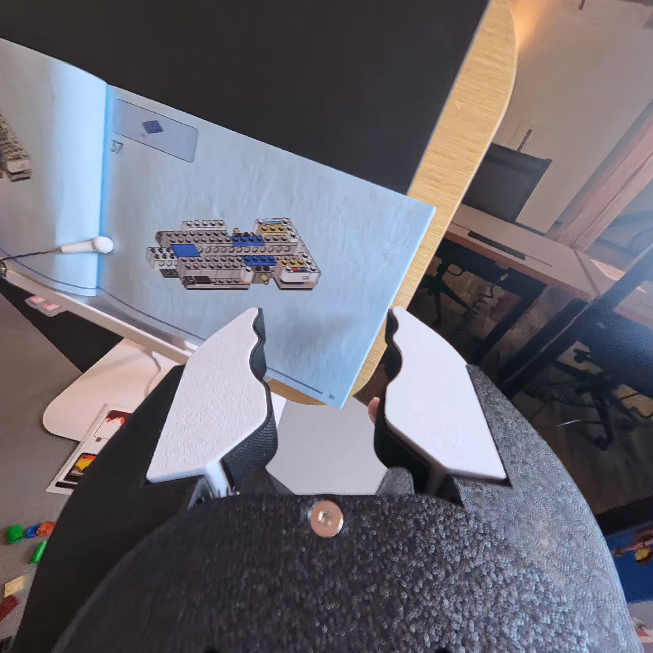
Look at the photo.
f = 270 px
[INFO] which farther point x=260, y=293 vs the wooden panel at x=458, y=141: Point x=260, y=293
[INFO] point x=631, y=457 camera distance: 1505 mm
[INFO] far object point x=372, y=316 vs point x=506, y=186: Point x=506, y=186
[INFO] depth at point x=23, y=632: 41 mm
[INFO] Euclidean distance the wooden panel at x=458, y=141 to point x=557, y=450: 1846 mm
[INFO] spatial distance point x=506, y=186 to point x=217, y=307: 2286 mm
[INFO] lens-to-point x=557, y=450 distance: 1404 mm
